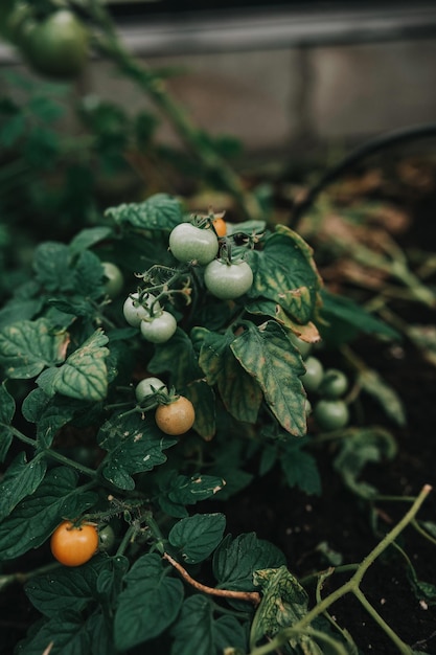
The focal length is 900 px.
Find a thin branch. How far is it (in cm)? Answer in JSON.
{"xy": [211, 589], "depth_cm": 44.9}
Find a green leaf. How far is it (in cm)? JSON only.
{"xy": [275, 371], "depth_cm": 46.6}
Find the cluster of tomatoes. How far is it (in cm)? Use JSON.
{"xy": [324, 390], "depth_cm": 58.7}
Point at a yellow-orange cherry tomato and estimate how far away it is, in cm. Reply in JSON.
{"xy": [74, 543], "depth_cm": 44.7}
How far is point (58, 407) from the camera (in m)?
0.47
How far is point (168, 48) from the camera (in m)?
0.96
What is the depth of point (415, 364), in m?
0.72
